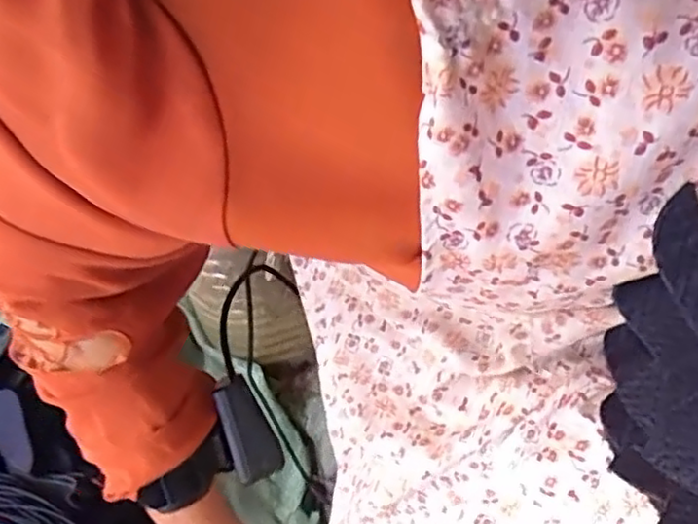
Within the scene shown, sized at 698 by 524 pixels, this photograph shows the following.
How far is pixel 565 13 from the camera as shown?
0.170 meters

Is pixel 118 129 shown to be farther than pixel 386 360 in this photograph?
No

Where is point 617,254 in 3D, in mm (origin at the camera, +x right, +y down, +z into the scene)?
(90, -2, 213)

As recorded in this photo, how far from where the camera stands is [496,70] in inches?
6.93

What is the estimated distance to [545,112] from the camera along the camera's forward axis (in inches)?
7.21

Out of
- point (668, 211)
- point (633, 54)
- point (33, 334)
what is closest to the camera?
point (633, 54)

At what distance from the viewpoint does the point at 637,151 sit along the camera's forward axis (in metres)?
0.179

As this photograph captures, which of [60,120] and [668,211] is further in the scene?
[60,120]

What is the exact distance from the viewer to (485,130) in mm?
183

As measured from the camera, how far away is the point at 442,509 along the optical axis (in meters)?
0.337

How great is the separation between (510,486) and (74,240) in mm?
230

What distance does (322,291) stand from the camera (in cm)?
38.1

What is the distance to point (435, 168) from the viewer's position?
189 mm

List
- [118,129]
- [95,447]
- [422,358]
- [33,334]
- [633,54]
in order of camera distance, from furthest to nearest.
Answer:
[95,447], [33,334], [422,358], [118,129], [633,54]

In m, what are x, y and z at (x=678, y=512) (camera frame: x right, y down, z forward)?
(0.109, 0.083, 0.208)

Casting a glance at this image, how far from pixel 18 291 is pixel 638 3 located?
307 mm

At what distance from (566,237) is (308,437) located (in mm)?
570

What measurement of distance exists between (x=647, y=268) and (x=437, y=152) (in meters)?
0.087

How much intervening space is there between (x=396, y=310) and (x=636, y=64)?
18.6 centimetres

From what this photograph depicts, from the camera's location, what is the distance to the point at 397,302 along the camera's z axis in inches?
12.99

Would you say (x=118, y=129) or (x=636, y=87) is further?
(x=118, y=129)

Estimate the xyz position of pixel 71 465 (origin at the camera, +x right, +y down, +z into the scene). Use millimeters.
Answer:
(-232, 171, 568)

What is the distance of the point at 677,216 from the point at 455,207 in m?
0.069
